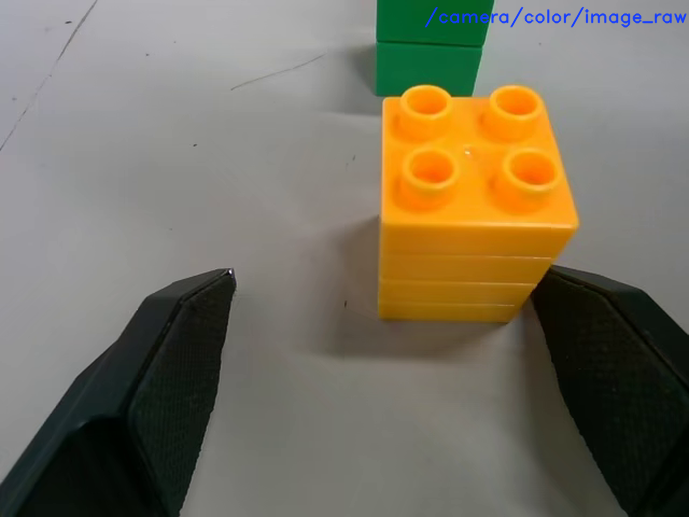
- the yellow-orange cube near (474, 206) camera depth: 6.8 cm
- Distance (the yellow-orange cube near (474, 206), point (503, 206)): 0.5 cm
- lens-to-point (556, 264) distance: 10.0 cm
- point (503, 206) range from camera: 6.8 cm
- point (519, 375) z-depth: 8.8 cm
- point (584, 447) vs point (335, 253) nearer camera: Point (584, 447)
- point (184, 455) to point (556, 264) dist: 8.8 cm
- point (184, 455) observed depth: 7.0 cm
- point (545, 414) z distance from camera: 8.4 cm
